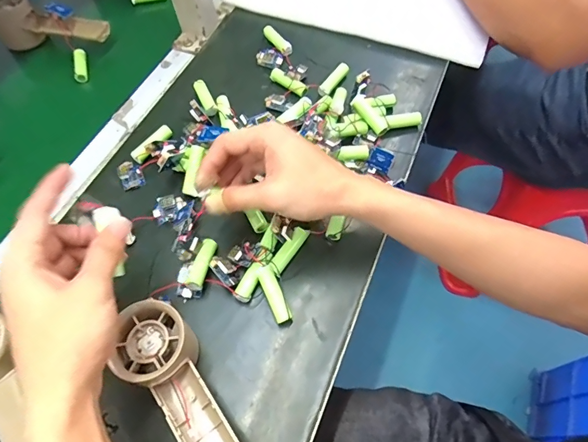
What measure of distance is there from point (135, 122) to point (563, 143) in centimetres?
67.2

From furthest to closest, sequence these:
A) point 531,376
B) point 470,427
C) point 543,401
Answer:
point 531,376, point 543,401, point 470,427

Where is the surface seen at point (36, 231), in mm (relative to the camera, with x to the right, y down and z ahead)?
(-162, 7, 250)

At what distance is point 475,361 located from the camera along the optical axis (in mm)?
1113

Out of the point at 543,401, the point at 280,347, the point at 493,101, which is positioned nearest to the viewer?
the point at 280,347

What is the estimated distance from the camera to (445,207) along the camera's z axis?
329mm

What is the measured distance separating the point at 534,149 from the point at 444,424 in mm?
512

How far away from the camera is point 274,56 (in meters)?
0.493

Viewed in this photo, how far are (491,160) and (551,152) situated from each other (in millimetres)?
126

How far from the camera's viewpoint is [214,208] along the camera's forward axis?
32.3cm

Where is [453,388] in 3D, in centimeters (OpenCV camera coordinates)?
(45.2, 47.4, 113.0)

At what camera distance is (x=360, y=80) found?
453mm

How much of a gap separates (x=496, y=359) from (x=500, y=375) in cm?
5.1

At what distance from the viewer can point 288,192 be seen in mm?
296

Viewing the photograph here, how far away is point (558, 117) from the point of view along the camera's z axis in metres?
0.653

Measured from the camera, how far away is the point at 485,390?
1115 mm

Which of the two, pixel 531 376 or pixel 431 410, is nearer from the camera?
pixel 431 410

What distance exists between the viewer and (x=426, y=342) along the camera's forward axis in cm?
112.7

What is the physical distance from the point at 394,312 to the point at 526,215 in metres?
0.425

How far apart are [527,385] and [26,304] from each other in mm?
1230

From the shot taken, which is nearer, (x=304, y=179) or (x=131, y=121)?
(x=304, y=179)

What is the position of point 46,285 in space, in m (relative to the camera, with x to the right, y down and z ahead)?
(-0.143, 0.037, 0.230)

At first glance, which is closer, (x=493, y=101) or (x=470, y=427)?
(x=470, y=427)
